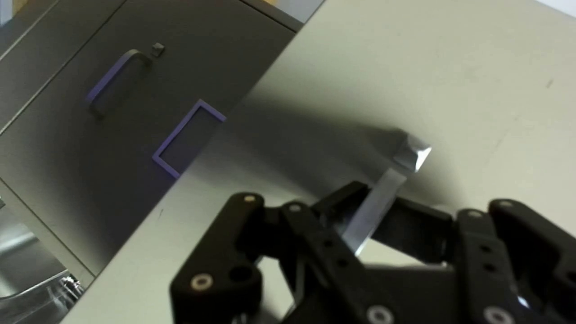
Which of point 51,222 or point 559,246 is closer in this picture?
point 559,246

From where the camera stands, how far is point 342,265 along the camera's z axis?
8.7cm

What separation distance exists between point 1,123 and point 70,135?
11.3 centimetres

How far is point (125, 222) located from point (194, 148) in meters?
0.12

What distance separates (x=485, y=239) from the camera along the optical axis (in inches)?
3.76

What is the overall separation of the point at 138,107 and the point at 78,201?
135 mm

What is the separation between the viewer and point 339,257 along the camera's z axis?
0.09 meters

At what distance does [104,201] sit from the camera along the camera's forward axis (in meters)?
0.40

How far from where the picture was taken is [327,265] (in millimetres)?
85

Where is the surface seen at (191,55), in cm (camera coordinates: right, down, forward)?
(-12.1, -13.2, 40.4)

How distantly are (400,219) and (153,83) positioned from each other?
371mm

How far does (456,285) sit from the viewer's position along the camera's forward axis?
0.09m

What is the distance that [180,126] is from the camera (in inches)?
15.53

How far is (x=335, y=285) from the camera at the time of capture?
7.8 cm

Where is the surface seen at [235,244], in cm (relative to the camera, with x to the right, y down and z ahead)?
(-1.6, 2.5, 10.0)

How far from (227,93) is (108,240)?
0.726ft

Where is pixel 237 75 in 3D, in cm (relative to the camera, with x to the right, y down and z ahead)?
(-6.1, -10.3, 38.7)

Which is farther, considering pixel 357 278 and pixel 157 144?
pixel 157 144

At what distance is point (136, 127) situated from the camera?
410 mm

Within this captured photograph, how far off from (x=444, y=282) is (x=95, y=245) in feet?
1.33
